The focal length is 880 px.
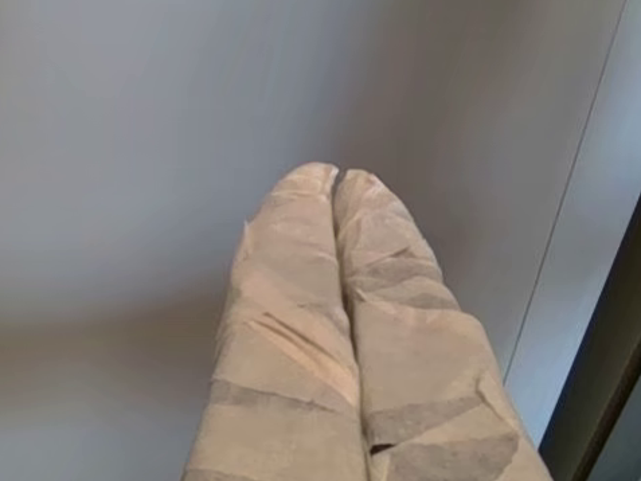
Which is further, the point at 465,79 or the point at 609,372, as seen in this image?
the point at 609,372

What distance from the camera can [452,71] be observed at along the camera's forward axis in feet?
1.583

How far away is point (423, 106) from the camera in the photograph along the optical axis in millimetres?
494

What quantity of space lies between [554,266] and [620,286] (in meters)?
0.104

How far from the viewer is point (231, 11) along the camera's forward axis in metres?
0.406

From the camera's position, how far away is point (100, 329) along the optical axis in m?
0.524

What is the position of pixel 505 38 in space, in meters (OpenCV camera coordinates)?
(0.098, -0.109, 0.481)

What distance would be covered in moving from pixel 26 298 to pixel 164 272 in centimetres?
8.0

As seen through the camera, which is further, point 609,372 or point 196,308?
point 609,372

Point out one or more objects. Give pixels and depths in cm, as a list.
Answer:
- pale cabinet door (67, 20): 37.9 cm

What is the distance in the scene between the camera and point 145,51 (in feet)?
1.326

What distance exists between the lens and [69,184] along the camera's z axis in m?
0.441

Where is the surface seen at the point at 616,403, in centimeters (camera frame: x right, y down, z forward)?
(25.6, 14.3, 79.1)

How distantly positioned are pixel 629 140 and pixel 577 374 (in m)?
0.306

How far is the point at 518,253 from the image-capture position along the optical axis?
0.627 m

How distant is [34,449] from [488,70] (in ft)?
1.256

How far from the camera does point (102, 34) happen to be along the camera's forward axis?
389mm
